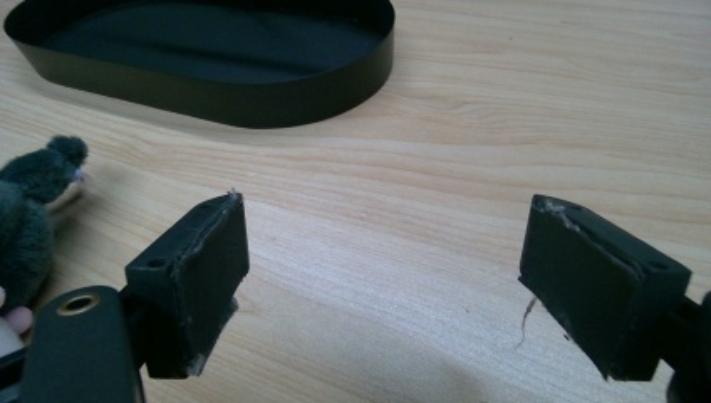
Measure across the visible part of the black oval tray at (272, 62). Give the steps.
Actual size ≈ 24.5 cm
Edge pixels: (32, 63), (391, 63)
Size in the image = 391 - 32 = 359 px
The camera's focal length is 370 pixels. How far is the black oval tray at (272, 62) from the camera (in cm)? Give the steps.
Depth = focal length · actual size / size in the image = 370 · 24.5 / 359 = 25.3 cm
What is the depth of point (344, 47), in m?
0.269
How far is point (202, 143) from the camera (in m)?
0.208
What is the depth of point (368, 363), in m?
0.127
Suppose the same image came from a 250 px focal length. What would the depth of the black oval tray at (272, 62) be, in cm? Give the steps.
Depth = focal length · actual size / size in the image = 250 · 24.5 / 359 = 17.1 cm
